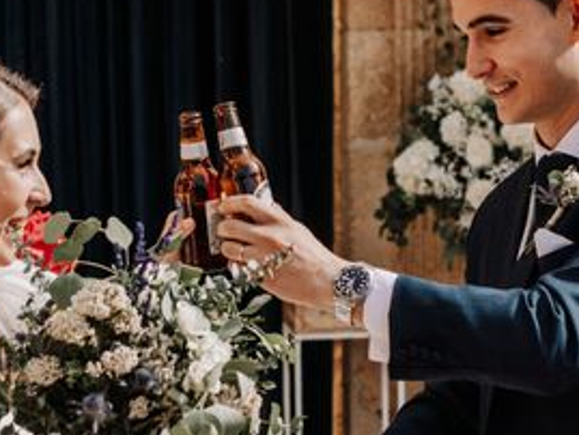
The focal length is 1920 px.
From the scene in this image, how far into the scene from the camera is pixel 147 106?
27.3 ft

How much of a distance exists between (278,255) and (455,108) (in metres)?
4.21

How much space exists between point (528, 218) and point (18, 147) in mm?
793

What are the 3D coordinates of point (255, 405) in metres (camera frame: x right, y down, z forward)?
(-0.05, 0.26, 2.67)

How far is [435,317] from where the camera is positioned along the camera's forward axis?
8.61 ft

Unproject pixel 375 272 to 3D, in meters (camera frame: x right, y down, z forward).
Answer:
(0.12, 0.08, 2.70)

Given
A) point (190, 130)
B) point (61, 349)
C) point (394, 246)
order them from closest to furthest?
1. point (61, 349)
2. point (190, 130)
3. point (394, 246)

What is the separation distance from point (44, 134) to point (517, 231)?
5.53 m

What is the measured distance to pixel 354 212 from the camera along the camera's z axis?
7.36 m

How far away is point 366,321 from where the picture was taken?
2.67 metres

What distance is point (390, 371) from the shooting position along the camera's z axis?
2647mm

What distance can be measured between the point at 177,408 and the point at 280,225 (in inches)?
13.5

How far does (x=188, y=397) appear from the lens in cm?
258

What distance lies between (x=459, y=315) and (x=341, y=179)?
4.87 meters

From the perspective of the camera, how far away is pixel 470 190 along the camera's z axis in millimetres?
6738

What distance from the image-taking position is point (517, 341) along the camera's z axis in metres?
2.58

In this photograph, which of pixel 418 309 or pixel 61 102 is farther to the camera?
pixel 61 102

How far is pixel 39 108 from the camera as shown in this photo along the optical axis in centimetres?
828

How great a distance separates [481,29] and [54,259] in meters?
0.73

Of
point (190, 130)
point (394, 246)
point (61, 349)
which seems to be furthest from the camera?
point (394, 246)

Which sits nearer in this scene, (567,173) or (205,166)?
(567,173)

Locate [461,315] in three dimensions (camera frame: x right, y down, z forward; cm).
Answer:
(23, 13, 262)

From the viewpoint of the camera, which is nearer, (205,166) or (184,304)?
(184,304)
